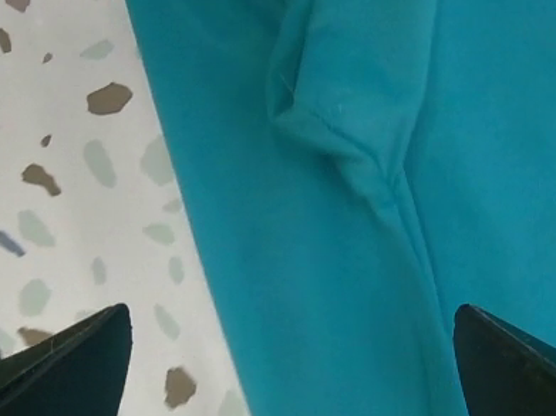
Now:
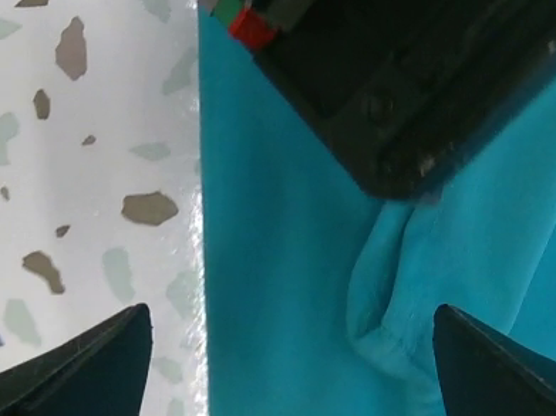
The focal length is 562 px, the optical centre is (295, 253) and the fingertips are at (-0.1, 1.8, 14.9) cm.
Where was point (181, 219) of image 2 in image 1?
[136, 99]
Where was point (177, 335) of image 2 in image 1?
[158, 202]
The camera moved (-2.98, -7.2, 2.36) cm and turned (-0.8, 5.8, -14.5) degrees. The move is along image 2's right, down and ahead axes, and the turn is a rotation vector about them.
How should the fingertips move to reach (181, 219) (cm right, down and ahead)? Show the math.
Match in image 1: (136, 99)
Lens distortion: small
Corrected for the turn = (136, 99) rotated by (0.8, -5.8, 14.5) degrees = (119, 42)
Parallax in y = 42 - 219 = -177 px
Pixels from centre = 42 - 253 = -211 px
Depth = (focal length * move down - pixels from centre * move ahead) / parallax = (562 * (-7.2) - (-211) * 2.36) / (-177) = (-4046.4 - (-497.96)) / (-177) = -3548.44 / (-177) = 20.0 cm
Right of the camera = (x - centre x) * depth / focal length = (181 - 295) * 20.0 / 562 = -4.1 cm
Down from the camera = (y - centre y) * depth / focal length = (219 - 253) * 20.0 / 562 = -1.2 cm
From the fingertips = (right, down, depth) - fingertips = (-4.1, -1.2, 20.0) - (-0.1, 1.8, 14.9) = (-4.0, -3.0, 5.1) cm
Between the fingers? no
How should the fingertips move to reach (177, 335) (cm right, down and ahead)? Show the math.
Match in image 1: (158, 202)
Lens distortion: small
Corrected for the turn = (158, 202) rotated by (0.8, -5.8, 14.5) degrees = (115, 152)
Parallax in y = 152 - 335 = -183 px
Pixels from centre = 152 - 253 = -101 px
Depth = (focal length * move down - pixels from centre * move ahead) / parallax = (562 * (-7.2) - (-101) * 2.36) / (-183) = (-4046.4 - (-238.36)) / (-183) = -3808.04 / (-183) = 20.8 cm
Right of the camera = (x - centre x) * depth / focal length = (177 - 295) * 20.8 / 562 = -4.4 cm
Down from the camera = (y - centre y) * depth / focal length = (335 - 253) * 20.8 / 562 = 3.0 cm
From the fingertips = (right, down, depth) - fingertips = (-4.4, 3.0, 20.8) - (-0.1, 1.8, 14.9) = (-4.3, 1.2, 5.9) cm
Between the fingers? no
